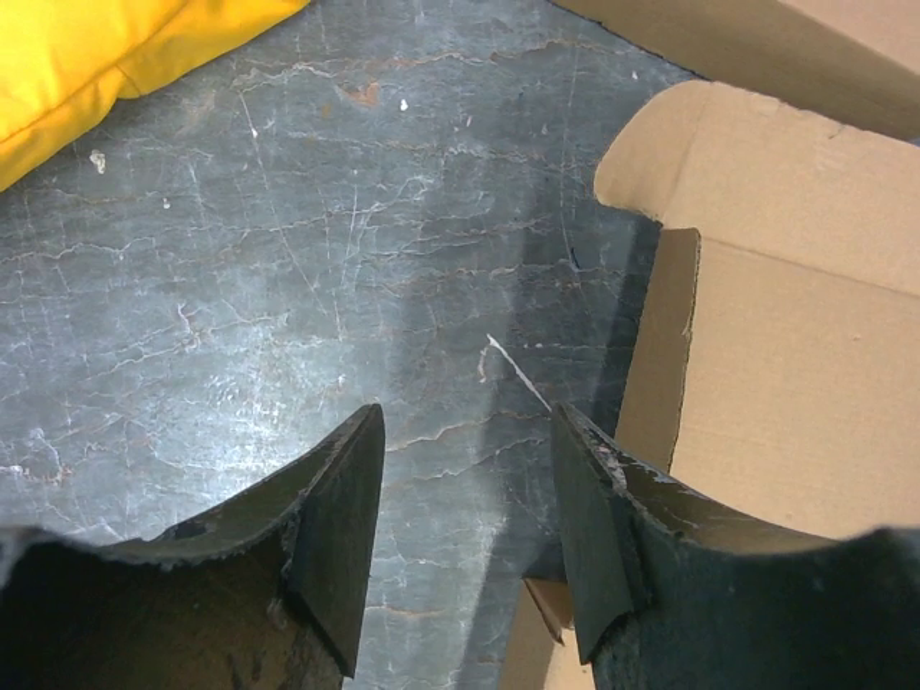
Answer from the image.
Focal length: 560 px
the cardboard at (838, 58) lateral side vs the fingertips: right
lateral correction for the box at (774, 380): right
axial distance tip to the box at (774, 380): 6.7 cm
gripper advance needed to reach the cardboard at (838, 58): 18.3 cm
